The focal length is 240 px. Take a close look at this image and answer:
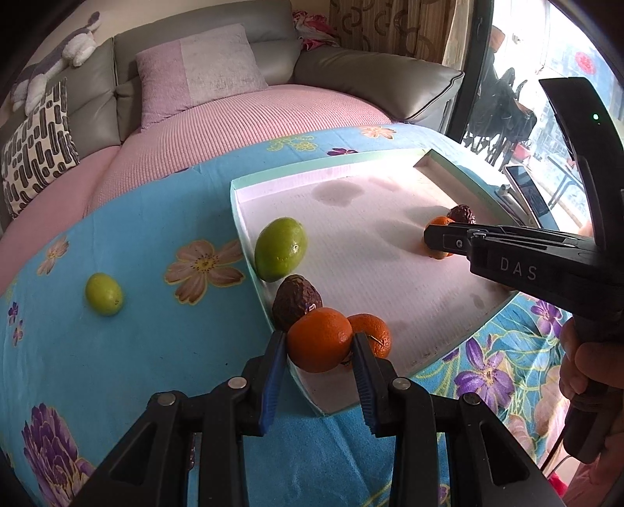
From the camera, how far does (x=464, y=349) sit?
0.533ft

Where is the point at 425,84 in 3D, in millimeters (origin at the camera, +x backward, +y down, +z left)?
(-434, -507, -289)

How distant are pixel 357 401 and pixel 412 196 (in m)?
0.24

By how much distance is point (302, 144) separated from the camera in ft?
1.10

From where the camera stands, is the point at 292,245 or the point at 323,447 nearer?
the point at 323,447

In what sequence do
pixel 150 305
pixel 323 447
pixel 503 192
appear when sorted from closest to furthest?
pixel 323 447, pixel 150 305, pixel 503 192

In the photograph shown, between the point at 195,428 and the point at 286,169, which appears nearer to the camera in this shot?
the point at 195,428

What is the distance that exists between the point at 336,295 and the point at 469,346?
0.12 meters

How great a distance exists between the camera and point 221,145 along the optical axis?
1.175 ft

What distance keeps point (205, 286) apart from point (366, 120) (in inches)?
20.15

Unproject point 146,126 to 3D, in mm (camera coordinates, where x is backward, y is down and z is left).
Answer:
(-461, -430, 490)

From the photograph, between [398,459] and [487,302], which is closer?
[398,459]

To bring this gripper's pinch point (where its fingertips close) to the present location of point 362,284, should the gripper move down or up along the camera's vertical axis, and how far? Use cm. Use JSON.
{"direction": "up", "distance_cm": 2.7}

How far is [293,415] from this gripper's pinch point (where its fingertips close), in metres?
0.06

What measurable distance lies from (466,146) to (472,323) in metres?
1.36

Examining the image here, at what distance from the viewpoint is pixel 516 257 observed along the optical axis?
71mm

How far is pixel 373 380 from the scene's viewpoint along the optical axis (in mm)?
78

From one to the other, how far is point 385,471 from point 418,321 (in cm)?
11.6

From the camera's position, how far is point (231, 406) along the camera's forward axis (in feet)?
0.21

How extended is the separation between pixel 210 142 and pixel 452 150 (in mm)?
464

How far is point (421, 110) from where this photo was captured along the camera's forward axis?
0.47 meters

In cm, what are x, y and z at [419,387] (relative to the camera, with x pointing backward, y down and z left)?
(-7.2, 3.9, -3.6)

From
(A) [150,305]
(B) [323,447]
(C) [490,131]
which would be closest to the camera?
(B) [323,447]

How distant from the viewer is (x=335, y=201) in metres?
0.25

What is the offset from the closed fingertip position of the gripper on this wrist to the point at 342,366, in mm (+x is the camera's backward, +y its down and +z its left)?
(-24, 27, -18)

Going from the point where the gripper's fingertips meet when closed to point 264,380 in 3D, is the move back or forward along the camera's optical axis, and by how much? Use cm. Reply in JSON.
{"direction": "back", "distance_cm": 5.3}

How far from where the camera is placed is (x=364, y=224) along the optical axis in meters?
0.23
